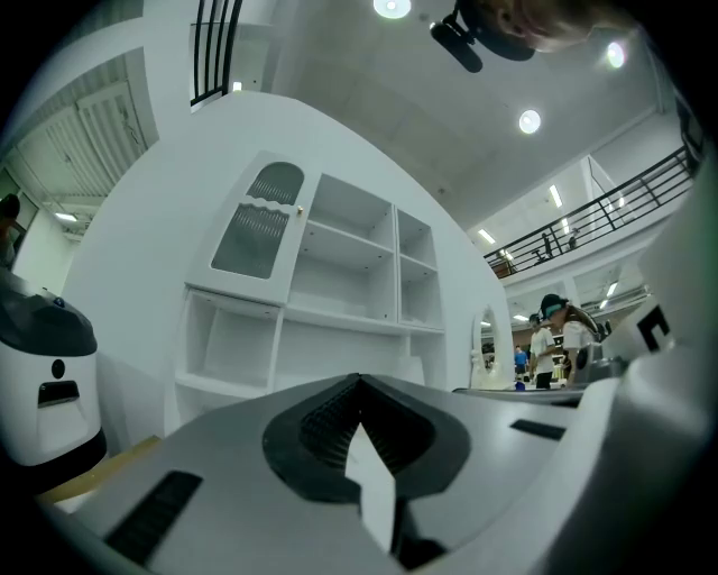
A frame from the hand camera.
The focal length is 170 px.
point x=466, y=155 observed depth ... 2864 mm
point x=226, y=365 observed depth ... 507 mm
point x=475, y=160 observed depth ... 2888 mm
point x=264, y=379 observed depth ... 553 mm
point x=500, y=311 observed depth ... 1667 mm
